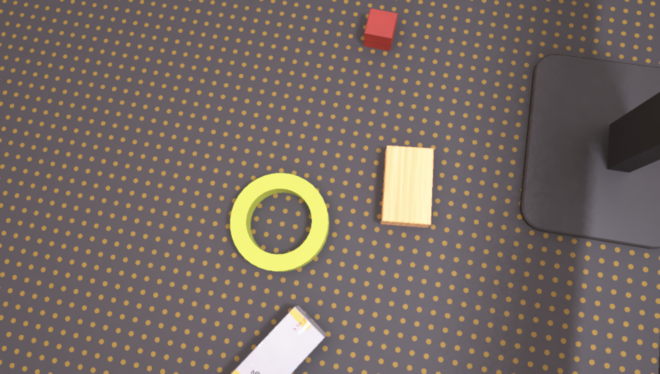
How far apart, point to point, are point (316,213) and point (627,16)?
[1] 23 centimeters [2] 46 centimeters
2
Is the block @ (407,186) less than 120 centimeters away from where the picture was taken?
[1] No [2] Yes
2
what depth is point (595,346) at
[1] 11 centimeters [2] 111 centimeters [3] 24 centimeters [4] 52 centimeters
4
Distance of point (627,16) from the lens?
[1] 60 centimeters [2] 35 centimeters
1
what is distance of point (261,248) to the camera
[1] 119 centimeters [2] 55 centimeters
2
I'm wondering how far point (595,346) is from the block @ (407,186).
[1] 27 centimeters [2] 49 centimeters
1
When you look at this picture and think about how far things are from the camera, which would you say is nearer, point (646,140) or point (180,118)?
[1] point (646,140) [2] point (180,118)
1
